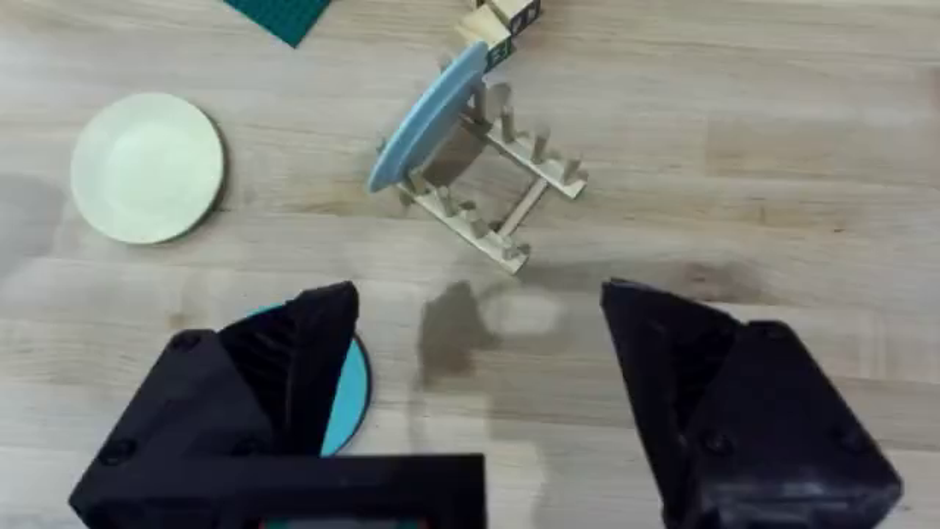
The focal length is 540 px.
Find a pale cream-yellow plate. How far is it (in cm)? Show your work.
Pixel: (149, 171)
Edges: (141, 94), (152, 243)
Size in pixels = √((152 - 141)² + (243 - 94)²) = 149 px
Physical size ≈ 11.7 cm
Depth = focal length × physical size / size in pixels = 540 × 11.7 / 149 = 42.4 cm
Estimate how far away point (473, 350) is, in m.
0.380
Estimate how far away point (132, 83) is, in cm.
41.5
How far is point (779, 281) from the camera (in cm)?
37.7
